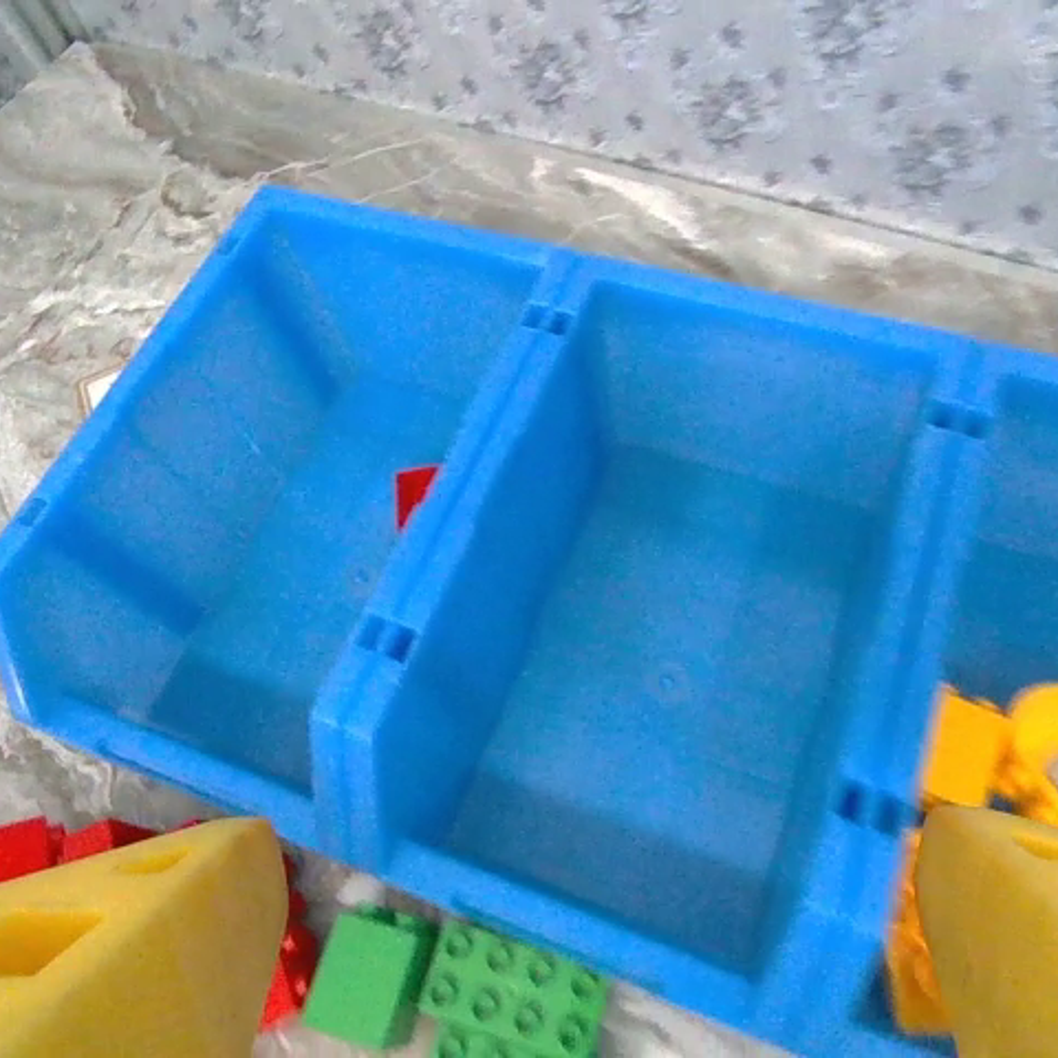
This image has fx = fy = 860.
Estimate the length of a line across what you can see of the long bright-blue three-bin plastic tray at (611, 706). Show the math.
Real span ~ 24.3 cm
Edge pixels: (580, 957), (735, 287)
Span in the image = sqrt((735 - 580)**2 + (957 - 287)**2) = 688 px
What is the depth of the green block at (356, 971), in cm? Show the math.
Real span ~ 3.6 cm
Edge pixels: (319, 961), (417, 989)
Span in the image = sqrt((417 - 319)**2 + (989 - 961)**2) = 102 px
Depth = focal length * real span / span in the image = 860 * 3.6 / 102 = 30.4 cm
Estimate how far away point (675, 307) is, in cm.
33.4
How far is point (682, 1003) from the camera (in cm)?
26.9
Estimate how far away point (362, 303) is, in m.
0.410
